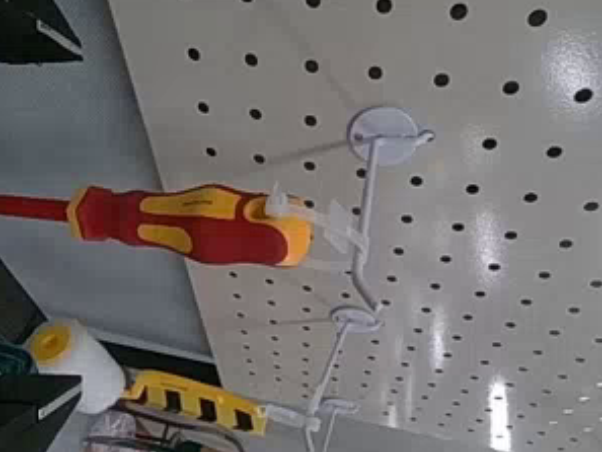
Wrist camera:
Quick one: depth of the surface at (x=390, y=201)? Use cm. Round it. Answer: Approximately 25 centimetres
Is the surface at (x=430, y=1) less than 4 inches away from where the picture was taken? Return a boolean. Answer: False
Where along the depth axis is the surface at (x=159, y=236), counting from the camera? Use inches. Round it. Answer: Approximately 7 inches
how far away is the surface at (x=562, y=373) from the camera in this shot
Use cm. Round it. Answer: Approximately 34 centimetres
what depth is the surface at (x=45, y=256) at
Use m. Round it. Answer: Approximately 0.45 metres
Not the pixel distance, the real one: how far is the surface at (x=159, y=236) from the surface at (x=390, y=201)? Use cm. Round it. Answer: Approximately 13 centimetres
